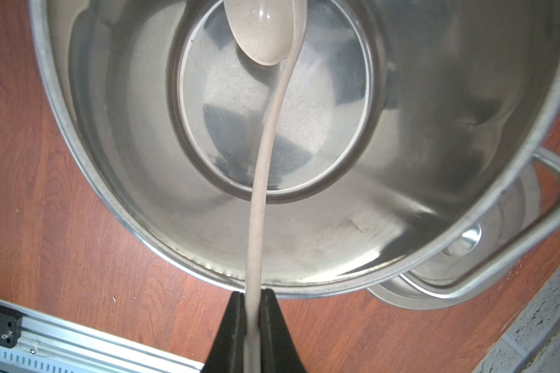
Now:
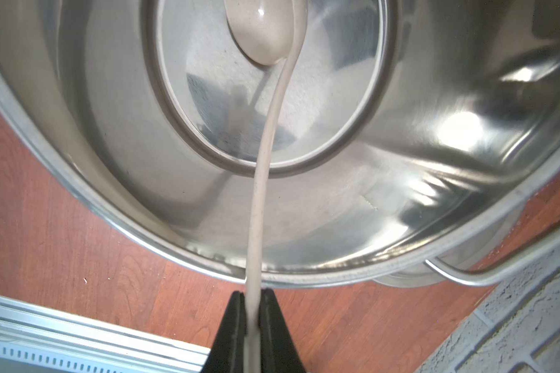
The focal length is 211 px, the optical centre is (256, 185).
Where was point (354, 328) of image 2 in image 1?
[371, 353]
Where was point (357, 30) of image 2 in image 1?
[346, 74]
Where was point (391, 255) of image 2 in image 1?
[368, 271]
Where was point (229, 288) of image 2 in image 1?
hidden
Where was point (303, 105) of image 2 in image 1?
[303, 139]
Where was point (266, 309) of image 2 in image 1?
on the gripper
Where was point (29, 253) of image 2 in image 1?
[69, 274]
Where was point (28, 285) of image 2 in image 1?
[66, 303]
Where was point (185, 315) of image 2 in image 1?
[202, 335]
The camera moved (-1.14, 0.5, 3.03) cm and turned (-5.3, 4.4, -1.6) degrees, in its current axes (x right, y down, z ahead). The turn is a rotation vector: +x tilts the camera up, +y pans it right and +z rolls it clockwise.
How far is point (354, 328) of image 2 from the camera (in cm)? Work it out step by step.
Same point in image 1: (371, 353)
Lens distortion: small, but non-square pixels can throw off triangulation
Depth by eye ≈ 37.6 cm
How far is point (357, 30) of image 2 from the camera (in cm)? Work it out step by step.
Same point in image 1: (346, 74)
Lens distortion: small, but non-square pixels can throw off triangulation
Depth by eye ≈ 21.2 cm
